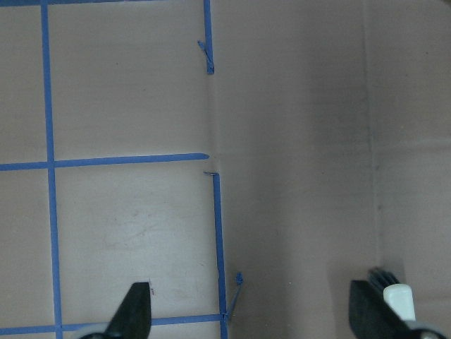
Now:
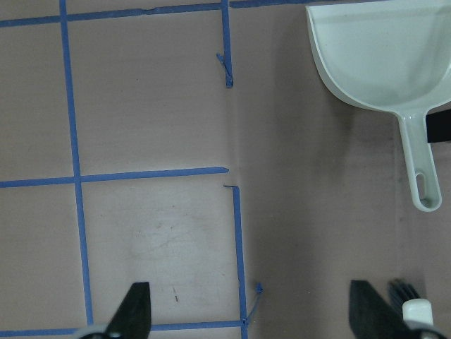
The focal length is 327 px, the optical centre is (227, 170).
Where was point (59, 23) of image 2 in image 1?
[39, 6]
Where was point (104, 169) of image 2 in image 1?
[80, 154]
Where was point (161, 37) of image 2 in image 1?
[142, 24]
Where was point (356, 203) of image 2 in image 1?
[335, 191]
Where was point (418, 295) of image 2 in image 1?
[399, 281]
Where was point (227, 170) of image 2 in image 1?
[208, 157]
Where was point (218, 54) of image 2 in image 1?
[199, 40]
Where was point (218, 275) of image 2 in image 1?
[197, 265]
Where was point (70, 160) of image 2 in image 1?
[44, 145]
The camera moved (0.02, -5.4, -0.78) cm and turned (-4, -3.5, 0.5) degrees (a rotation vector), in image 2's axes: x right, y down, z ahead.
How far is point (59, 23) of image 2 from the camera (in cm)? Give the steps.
In image 1: (39, 6)
Lens distortion: small
Without the rotation = (39, 6) rotated by (4, 3.5, -0.5) degrees = (57, -16)
Shift in y = -16 - 23 = -39 px
Pixels from centre = -16 - 170 = -186 px
Depth = (focal length * move down - pixels from centre * move ahead) / shift = (327 * (-5.4) - (-186) * (-0.78)) / (-39) = (-1765.8 - 145.08) / (-39) = -1910.88 / (-39) = 49.0 cm
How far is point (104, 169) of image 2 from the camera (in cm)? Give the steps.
In image 1: (80, 154)
Lens distortion: small
Without the rotation = (80, 154) rotated by (4, 3.5, -0.5) degrees = (102, 133)
Shift in y = 133 - 169 = -36 px
Pixels from centre = 133 - 170 = -37 px
Depth = (focal length * move down - pixels from centre * move ahead) / shift = (327 * (-5.4) - (-37) * (-0.78)) / (-36) = (-1765.8 - 28.86) / (-36) = -1794.66 / (-36) = 49.9 cm
